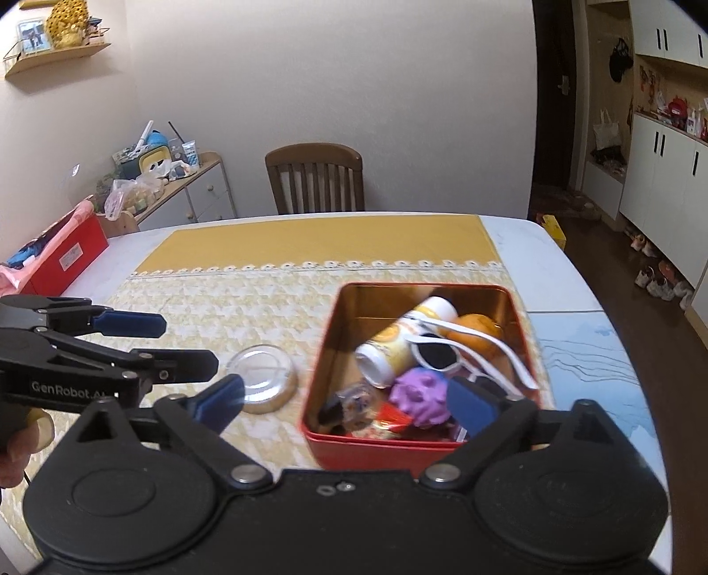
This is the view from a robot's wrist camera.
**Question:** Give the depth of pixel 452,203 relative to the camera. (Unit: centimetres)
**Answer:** roughly 126.0 cm

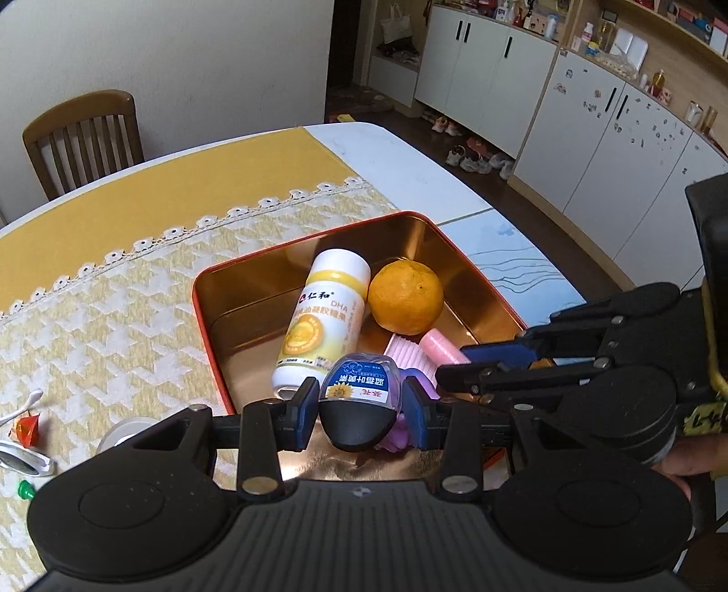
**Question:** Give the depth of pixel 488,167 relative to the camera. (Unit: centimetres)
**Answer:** roughly 190.9 cm

